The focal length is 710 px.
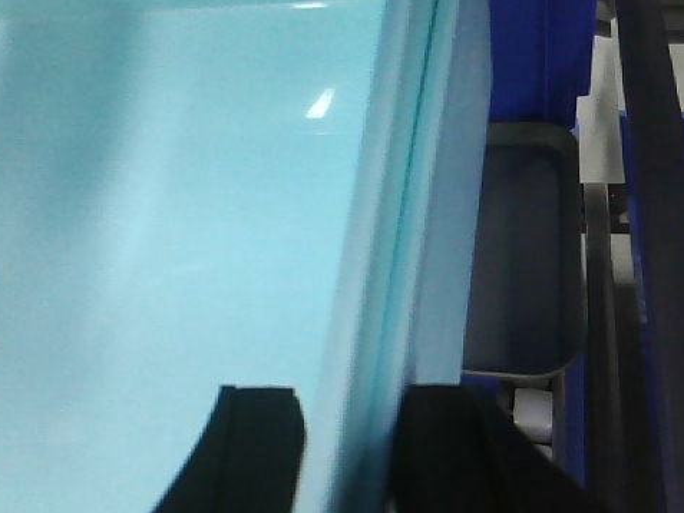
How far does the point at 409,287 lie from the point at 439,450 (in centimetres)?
3.6

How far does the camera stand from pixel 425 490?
0.298ft

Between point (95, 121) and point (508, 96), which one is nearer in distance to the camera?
point (95, 121)

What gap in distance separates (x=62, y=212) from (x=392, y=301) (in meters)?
0.17

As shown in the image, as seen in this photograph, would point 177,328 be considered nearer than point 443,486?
No

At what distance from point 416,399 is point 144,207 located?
0.503 ft

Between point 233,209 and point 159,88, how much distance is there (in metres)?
0.05

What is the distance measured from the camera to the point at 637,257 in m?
0.44

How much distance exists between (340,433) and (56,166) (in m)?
0.19

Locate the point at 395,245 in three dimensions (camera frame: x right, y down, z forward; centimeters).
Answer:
(1.0, -0.2, 12.9)

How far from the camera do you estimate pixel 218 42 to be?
24.4cm

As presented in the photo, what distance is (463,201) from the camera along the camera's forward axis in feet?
0.65

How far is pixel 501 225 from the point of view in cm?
50.8

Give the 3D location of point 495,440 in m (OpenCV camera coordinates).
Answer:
(0.020, 0.025, 0.095)

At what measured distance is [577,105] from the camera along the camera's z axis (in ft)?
1.88

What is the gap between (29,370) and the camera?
24.0 cm

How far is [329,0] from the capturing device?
236 mm

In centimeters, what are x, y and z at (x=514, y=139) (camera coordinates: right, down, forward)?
(13.6, -9.3, 55.8)

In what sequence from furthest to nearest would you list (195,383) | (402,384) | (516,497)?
(195,383), (402,384), (516,497)

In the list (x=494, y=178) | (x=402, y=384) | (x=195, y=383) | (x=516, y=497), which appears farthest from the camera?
(x=494, y=178)

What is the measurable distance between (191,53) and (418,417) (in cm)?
17.9

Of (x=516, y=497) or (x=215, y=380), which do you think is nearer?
(x=516, y=497)

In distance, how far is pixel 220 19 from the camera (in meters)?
0.24
